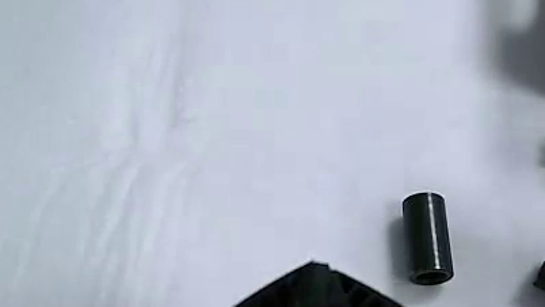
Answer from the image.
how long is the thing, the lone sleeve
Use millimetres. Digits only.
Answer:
39
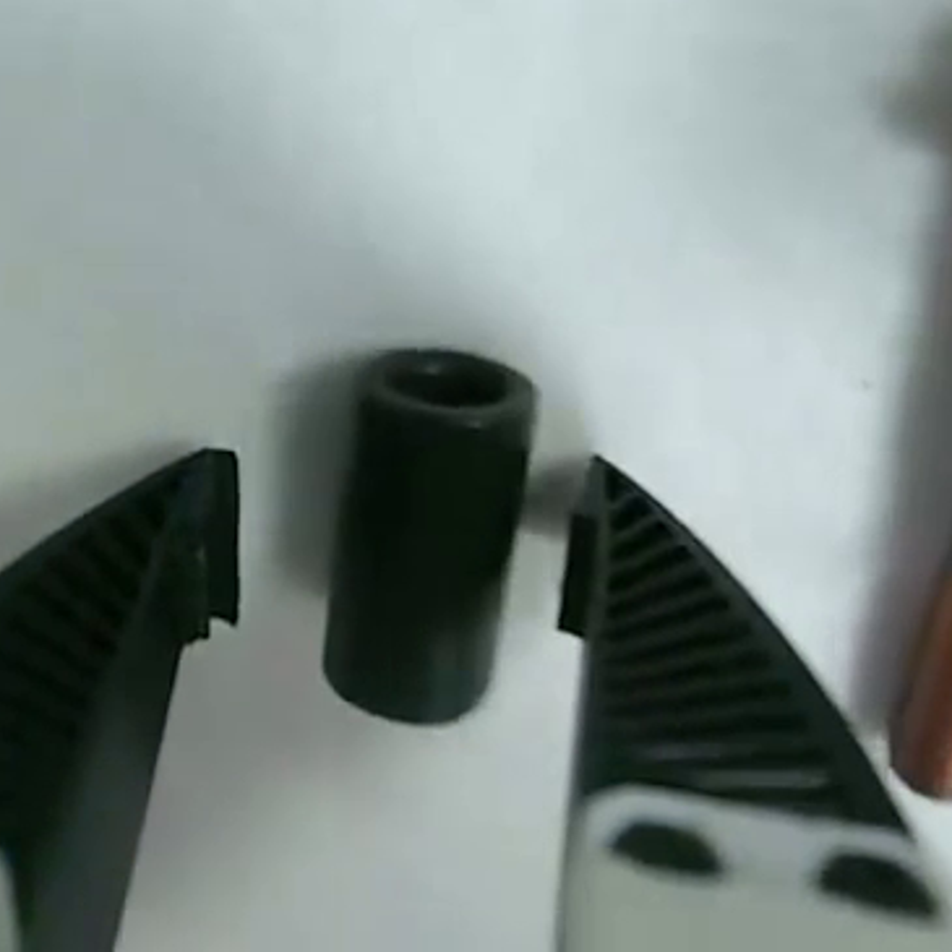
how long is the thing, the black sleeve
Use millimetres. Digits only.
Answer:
40
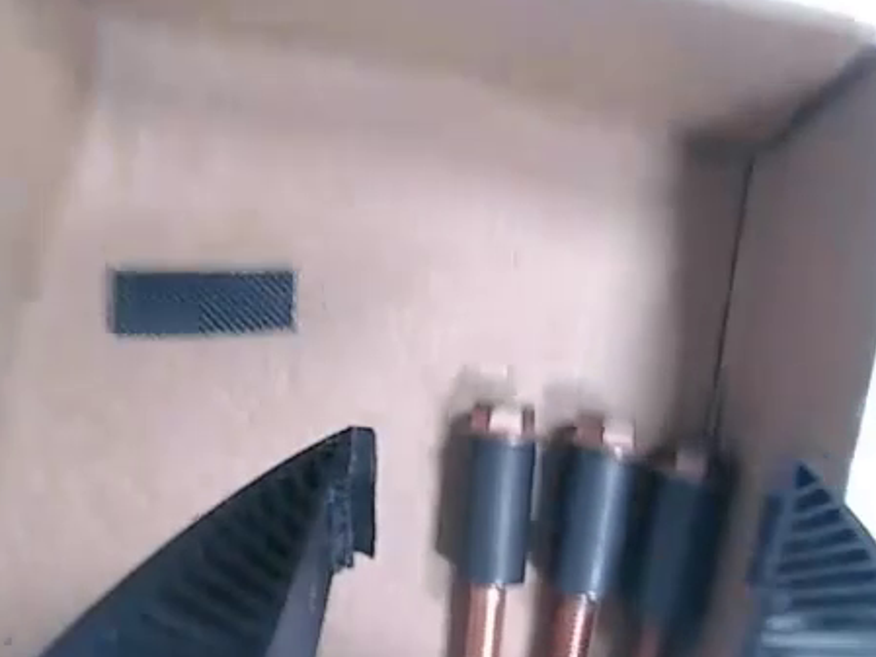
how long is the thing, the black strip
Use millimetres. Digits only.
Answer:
51
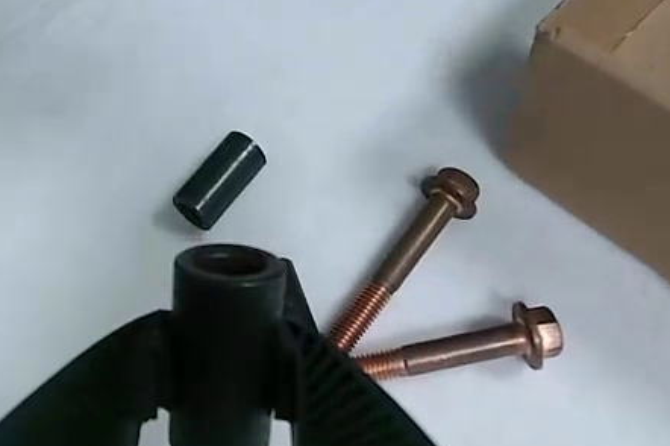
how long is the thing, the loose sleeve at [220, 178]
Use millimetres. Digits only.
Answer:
38
